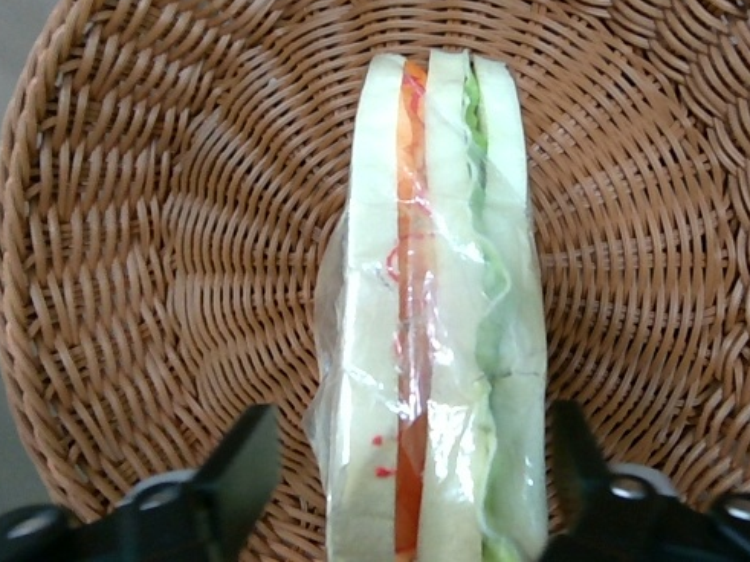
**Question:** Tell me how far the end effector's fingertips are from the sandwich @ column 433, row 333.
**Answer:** 3.5 cm

